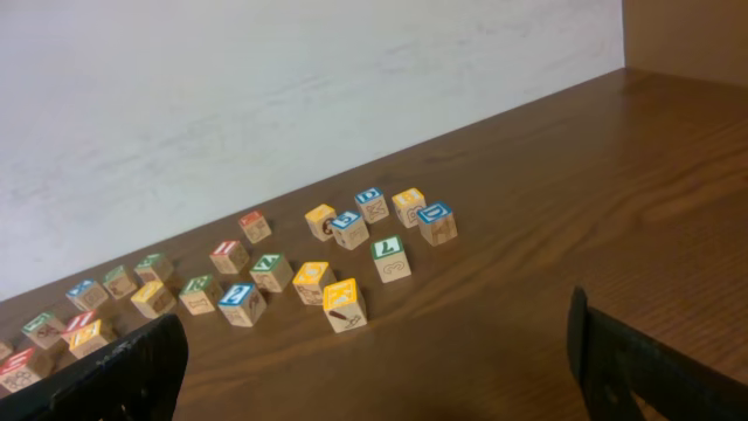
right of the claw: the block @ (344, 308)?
no
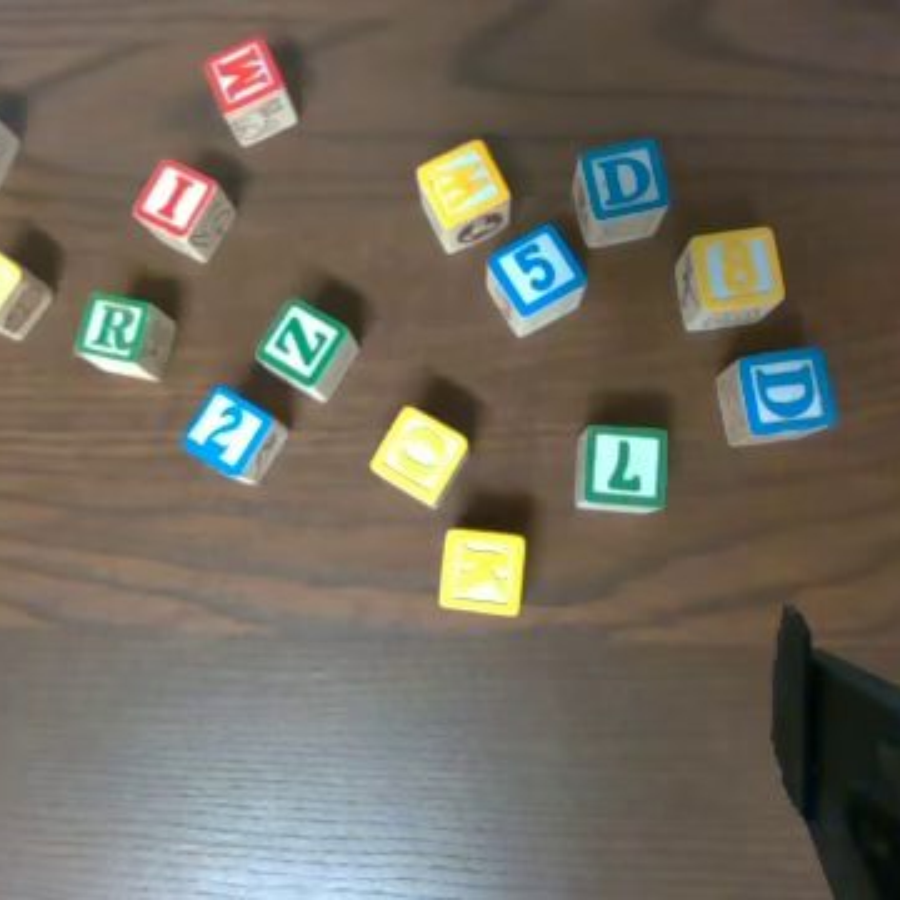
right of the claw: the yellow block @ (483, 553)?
yes
